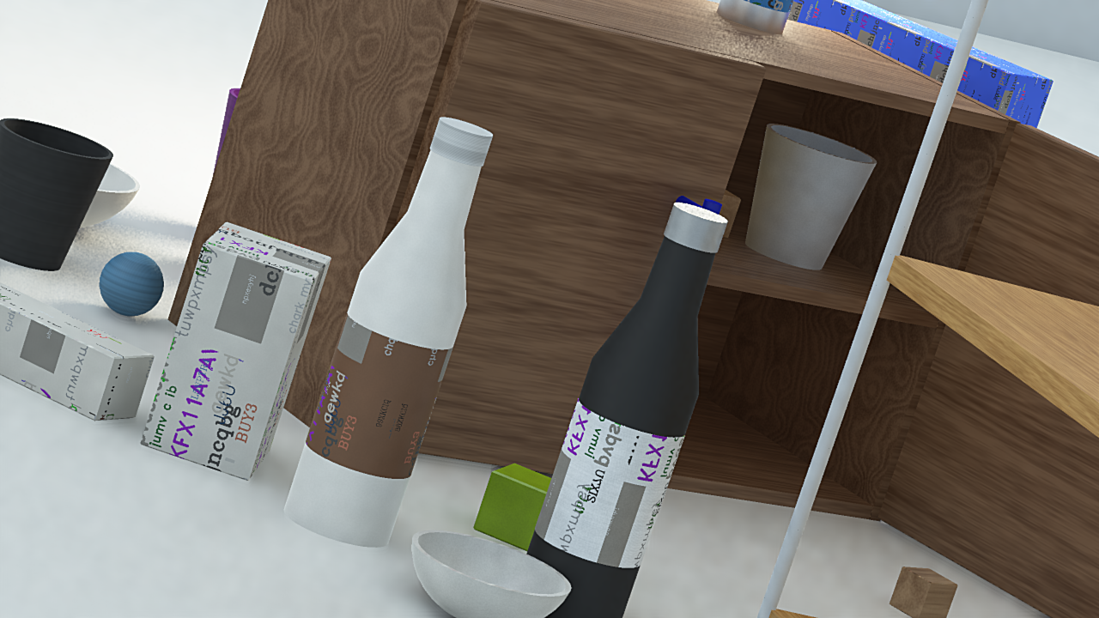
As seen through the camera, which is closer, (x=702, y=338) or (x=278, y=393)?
(x=278, y=393)

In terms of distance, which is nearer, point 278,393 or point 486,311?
point 278,393

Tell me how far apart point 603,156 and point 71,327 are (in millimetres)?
341

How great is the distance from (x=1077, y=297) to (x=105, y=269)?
0.60m

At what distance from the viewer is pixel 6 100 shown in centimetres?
316.4

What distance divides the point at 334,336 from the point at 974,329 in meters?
0.44

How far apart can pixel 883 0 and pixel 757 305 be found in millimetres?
2900

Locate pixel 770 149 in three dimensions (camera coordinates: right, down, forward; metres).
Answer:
(0.141, -0.102, 2.709)

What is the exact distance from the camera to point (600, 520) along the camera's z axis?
88.38 inches

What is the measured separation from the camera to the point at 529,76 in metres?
2.47

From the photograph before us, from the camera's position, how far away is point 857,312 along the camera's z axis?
267.6 centimetres

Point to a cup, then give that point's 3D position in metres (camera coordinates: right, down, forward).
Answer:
(804, 195), at (0.162, -0.072, 2.698)

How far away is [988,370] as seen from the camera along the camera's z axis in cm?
268.6

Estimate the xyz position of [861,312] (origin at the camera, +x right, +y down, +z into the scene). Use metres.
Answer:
(0.197, 0.002, 2.678)

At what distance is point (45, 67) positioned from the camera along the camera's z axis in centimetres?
334.5

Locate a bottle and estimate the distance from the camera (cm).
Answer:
(628,427), 223.5 cm

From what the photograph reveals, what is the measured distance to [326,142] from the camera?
8.307 feet

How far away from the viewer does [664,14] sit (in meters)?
2.65

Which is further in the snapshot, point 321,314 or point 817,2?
point 817,2
